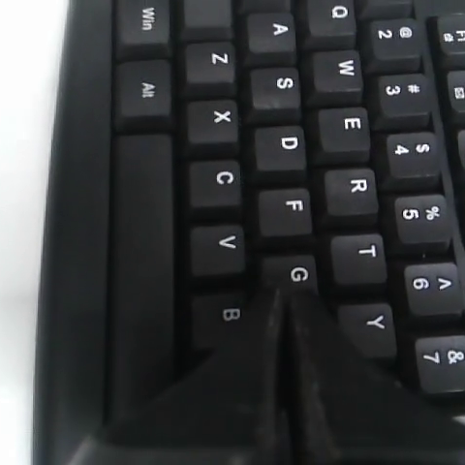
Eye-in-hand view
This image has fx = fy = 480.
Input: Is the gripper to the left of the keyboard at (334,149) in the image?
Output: yes
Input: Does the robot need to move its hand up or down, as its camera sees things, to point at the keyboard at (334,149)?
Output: up
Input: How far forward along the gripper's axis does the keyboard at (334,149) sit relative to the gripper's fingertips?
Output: 3.3 centimeters
